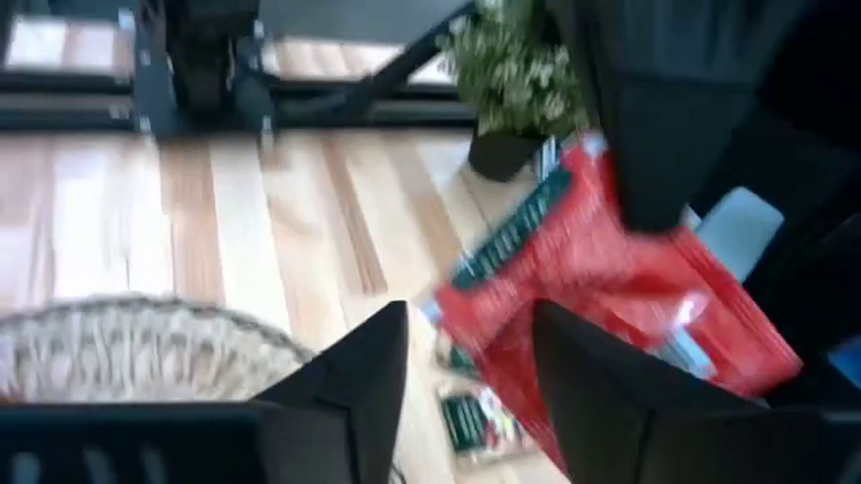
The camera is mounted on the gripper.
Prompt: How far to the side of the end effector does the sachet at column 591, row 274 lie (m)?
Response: 0.029 metres right

